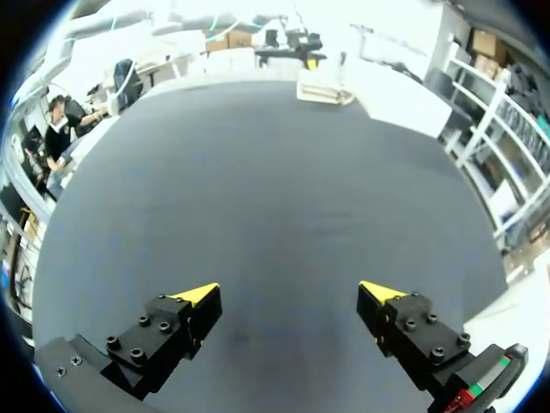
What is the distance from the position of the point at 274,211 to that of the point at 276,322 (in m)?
0.15

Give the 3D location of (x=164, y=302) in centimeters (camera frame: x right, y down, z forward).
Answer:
(-5.5, 4.5, 7.3)

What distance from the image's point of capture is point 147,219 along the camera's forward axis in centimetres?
25.9

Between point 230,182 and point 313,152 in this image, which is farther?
point 313,152

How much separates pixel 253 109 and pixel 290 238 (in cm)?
38.2

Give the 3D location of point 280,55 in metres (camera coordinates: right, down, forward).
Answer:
(0.020, -1.493, 1.443)

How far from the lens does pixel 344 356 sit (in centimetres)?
15.7

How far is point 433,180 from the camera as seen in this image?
34.0 cm

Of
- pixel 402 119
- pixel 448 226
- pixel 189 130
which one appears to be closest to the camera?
pixel 448 226

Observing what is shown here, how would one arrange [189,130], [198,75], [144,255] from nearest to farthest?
1. [144,255]
2. [189,130]
3. [198,75]

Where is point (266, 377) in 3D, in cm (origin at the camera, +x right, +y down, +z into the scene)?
(-1.3, 18.4, 14.5)

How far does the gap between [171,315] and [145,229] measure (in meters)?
0.24

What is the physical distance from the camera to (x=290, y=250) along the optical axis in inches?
9.43

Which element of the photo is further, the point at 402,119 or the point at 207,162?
the point at 402,119

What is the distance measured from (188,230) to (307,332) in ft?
0.67

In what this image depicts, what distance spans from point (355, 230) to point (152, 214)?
0.32 meters

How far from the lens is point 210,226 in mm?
256

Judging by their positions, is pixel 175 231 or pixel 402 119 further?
pixel 402 119

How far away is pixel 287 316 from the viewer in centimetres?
19.0

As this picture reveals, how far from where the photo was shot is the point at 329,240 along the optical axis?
24.8 centimetres

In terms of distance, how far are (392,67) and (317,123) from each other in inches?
69.38

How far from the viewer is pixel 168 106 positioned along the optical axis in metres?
0.53

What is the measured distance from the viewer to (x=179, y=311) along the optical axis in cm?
6.8
